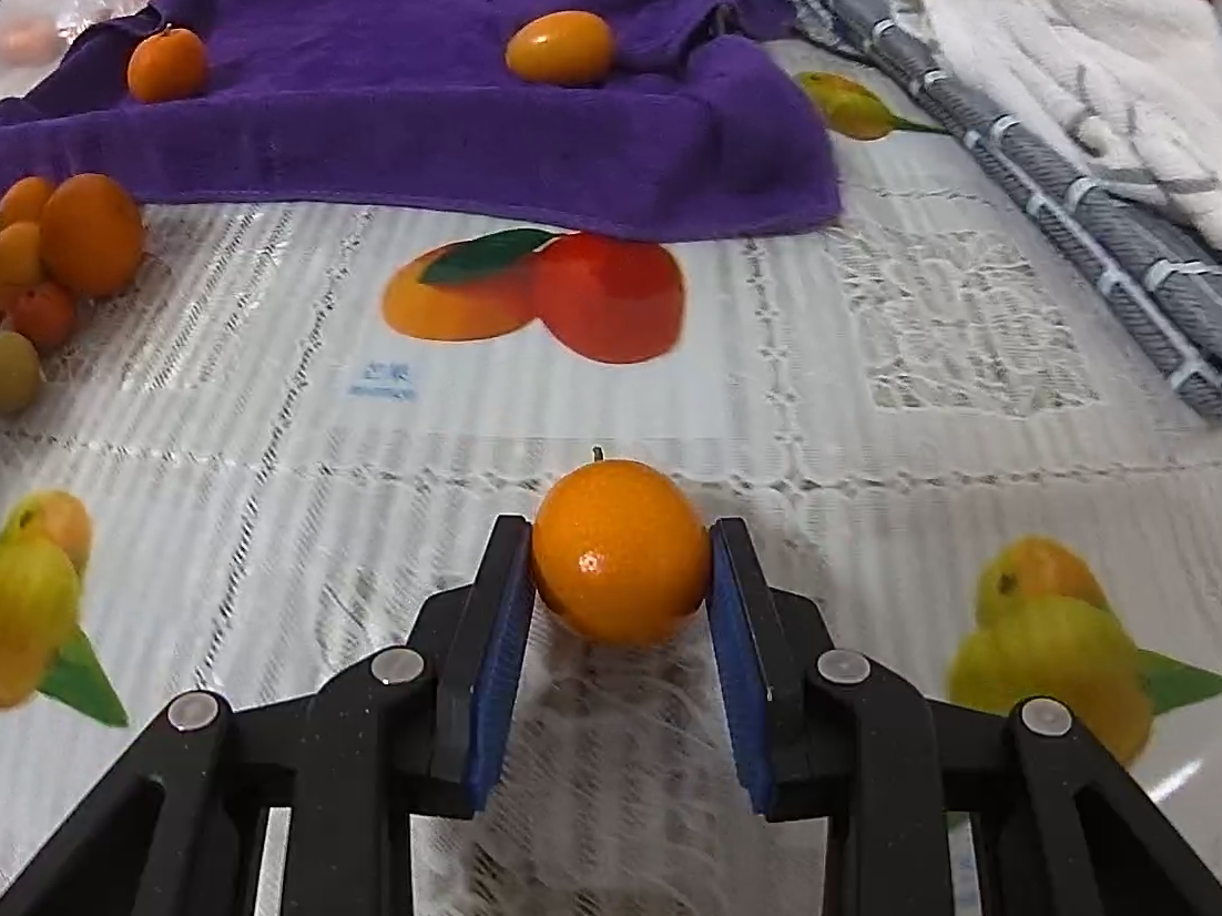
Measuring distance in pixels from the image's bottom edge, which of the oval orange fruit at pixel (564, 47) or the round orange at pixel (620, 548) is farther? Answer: the oval orange fruit
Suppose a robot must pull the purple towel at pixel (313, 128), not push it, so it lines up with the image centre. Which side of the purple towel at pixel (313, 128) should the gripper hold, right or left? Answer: right
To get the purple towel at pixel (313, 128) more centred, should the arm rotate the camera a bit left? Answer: yes
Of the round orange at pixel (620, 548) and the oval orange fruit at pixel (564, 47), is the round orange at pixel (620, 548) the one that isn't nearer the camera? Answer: no
